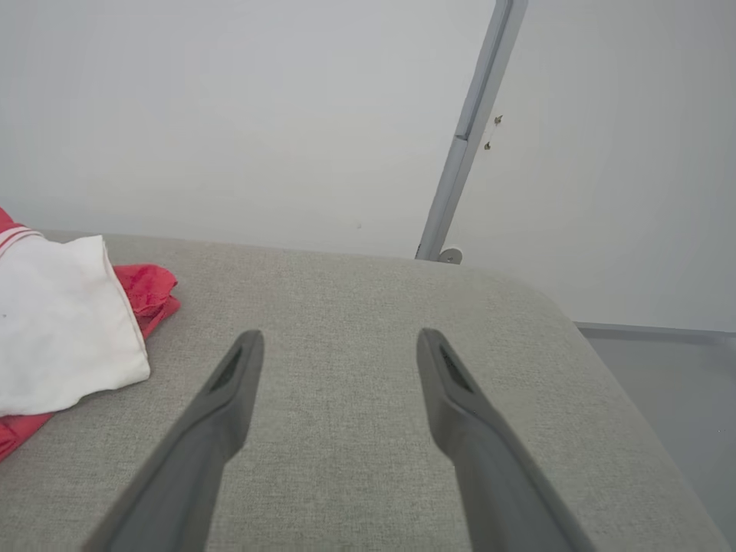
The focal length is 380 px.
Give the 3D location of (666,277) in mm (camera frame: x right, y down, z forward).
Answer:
(562, 2, 761)

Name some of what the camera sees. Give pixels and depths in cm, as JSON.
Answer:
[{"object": "grey floor", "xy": [685, 399], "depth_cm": 82.3}, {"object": "plain white wall", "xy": [148, 114], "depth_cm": 40.9}, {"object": "pale metal post", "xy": [463, 146], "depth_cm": 53.8}]

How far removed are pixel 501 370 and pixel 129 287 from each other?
29.4 centimetres

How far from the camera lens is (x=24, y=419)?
18.7cm

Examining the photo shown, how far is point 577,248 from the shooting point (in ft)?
2.26

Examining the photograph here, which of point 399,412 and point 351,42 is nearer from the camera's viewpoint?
point 399,412

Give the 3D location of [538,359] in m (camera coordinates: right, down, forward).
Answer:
(0.146, 0.072, 0.344)

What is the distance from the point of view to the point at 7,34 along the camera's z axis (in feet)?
1.09

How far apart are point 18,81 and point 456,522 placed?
574mm

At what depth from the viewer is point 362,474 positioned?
222 millimetres

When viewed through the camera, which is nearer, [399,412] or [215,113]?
[399,412]

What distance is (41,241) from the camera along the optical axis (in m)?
0.23

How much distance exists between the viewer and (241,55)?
1.285ft

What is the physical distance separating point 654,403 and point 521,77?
698 mm

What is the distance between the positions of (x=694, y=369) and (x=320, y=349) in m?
0.99

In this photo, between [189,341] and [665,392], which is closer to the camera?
[189,341]

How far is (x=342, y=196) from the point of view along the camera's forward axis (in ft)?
1.69

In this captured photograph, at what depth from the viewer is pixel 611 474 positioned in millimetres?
271
